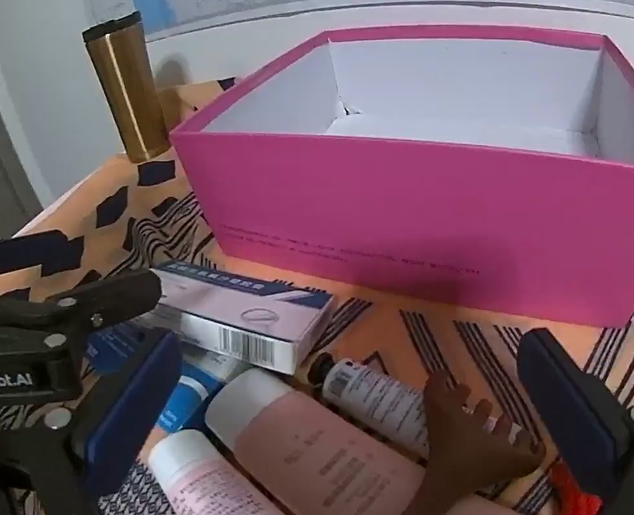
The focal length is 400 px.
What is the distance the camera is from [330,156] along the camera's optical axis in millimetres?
187

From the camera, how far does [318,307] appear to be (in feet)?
0.70

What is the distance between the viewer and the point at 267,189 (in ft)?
0.74

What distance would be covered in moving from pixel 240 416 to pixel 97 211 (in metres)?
0.34

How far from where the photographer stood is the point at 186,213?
35.9 cm

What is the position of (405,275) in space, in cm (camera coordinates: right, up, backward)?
(5.0, -1.1, -22.4)

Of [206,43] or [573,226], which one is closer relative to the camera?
[573,226]

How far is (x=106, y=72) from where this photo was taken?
409 millimetres

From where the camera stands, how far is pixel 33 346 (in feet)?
0.34

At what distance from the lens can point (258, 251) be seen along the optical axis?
27.8 cm

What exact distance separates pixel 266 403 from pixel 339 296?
0.10 meters

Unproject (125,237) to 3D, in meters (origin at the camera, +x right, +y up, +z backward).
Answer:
(-0.182, 0.015, -0.349)

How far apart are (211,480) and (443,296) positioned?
157mm

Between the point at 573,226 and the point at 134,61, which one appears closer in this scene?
the point at 573,226

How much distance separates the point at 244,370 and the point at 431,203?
0.12 metres

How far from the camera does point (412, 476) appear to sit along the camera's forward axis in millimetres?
138

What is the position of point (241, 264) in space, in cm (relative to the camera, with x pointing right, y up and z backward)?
(-5.6, -0.6, -29.2)

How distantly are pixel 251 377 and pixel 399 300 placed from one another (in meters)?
0.10

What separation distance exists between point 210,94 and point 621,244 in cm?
51.6

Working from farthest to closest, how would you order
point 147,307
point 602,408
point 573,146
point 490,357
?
point 573,146 → point 490,357 → point 147,307 → point 602,408

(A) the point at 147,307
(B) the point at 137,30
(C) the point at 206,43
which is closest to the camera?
(A) the point at 147,307

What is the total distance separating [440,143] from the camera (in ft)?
0.51

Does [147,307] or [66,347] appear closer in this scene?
[66,347]
